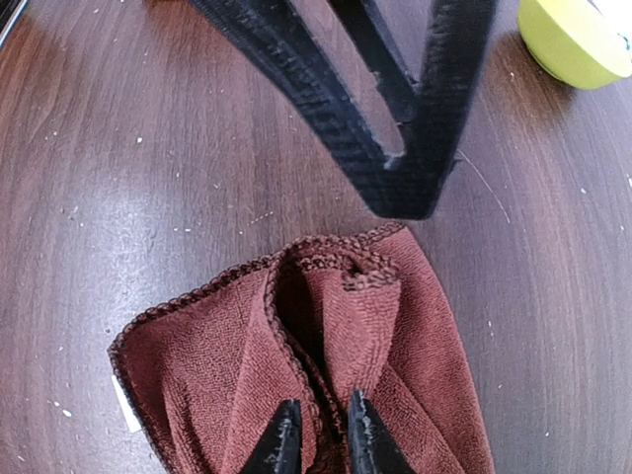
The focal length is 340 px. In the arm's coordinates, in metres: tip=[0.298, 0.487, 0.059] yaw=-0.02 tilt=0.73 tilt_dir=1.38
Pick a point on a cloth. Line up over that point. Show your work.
Cloth: pixel (326, 318)
Spot straight below the gripper: (325, 412)
Gap right in the image ≈ 0.003 m
Gap up in the image ≈ 0.031 m
Image right, in the arm's axes = (cos(yaw), sin(yaw)) = (cos(-0.02), sin(-0.02)) = (1.000, -0.020)
Image up, in the arm's axes = (-sin(yaw), cos(yaw)) = (0.020, 1.000)
Move = gap right * image right + gap up * image up = 0.003 * (1.000, -0.020) + 0.031 * (0.020, 1.000) = (0.004, 0.031) m
New position = tip + move = (0.298, 0.487) + (0.004, 0.031) = (0.302, 0.518) m
Distance to move = sqrt(0.004^2 + 0.031^2) = 0.031 m
Already lined up (within 0.02 m)? 0.031 >= 0.02, so no
